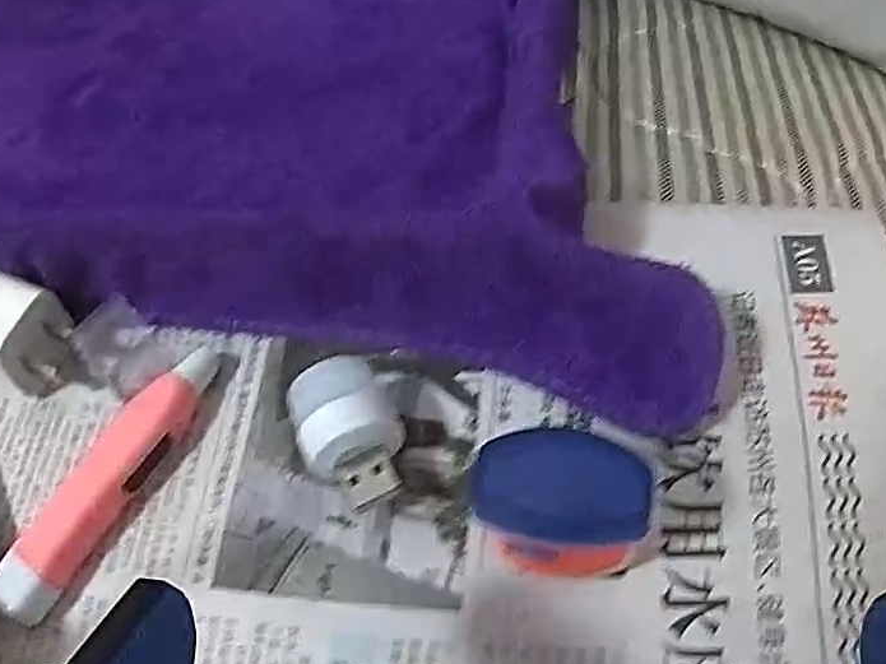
1. which direction does the blue-lidded round tin seen at (561, 492) need to be dragged to reach the white USB light seen at (344, 418), right or left?
left
2. From this view, does the blue-lidded round tin seen at (561, 492) appear wider than 20 millimetres?
Yes.
